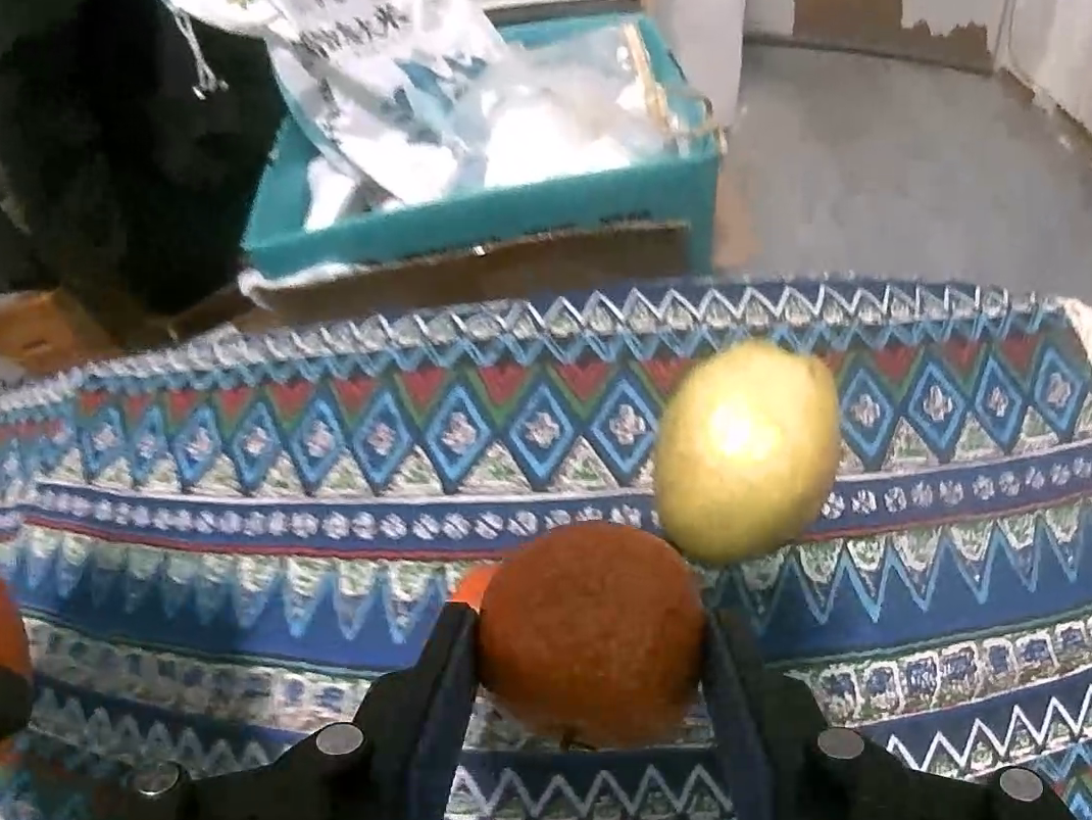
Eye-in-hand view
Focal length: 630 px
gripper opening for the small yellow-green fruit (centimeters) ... 6.4
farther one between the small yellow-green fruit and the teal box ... teal box
